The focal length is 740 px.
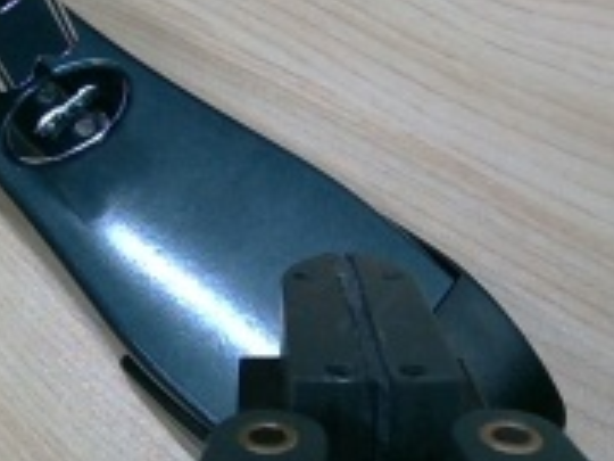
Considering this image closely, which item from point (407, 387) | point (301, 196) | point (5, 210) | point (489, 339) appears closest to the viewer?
point (407, 387)

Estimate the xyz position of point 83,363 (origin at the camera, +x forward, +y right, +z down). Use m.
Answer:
(0.136, -0.042, 0.025)

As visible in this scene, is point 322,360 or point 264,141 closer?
point 322,360

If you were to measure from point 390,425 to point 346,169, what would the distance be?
0.290 ft

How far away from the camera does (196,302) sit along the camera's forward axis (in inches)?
4.57

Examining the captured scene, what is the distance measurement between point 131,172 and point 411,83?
0.064 meters

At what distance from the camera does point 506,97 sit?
0.159 meters

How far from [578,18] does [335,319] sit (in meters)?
0.117

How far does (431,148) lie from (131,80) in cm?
6.4

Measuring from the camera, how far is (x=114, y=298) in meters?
0.132

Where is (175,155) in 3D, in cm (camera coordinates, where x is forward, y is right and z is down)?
(14.5, -2.6, -1.5)

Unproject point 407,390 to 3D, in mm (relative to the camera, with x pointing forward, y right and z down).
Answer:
(71, 10, 15)

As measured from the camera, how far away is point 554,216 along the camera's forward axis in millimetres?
141

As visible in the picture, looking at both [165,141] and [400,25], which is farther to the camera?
[400,25]

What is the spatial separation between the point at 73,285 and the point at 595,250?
0.327 ft

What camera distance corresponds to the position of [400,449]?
0.234 ft

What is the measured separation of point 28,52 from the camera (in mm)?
141

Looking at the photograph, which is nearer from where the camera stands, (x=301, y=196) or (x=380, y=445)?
(x=380, y=445)

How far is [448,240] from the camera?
141 millimetres

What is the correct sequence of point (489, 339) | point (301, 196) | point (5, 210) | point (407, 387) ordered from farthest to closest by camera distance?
point (5, 210)
point (301, 196)
point (489, 339)
point (407, 387)

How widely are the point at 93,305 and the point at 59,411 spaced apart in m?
0.022

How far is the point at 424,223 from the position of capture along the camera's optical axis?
14.4 centimetres

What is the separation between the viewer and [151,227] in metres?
0.137
